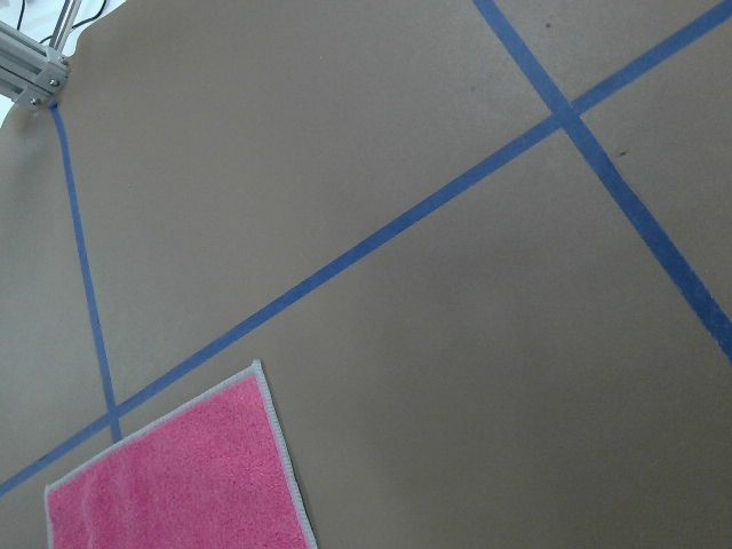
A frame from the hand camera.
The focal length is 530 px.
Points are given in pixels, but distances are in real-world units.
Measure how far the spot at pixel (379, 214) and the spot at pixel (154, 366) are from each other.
0.217 m
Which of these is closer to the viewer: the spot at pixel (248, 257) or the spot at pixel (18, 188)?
The spot at pixel (248, 257)
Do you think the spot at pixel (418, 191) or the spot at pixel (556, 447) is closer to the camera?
The spot at pixel (556, 447)
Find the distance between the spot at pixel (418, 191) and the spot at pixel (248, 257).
0.134 m
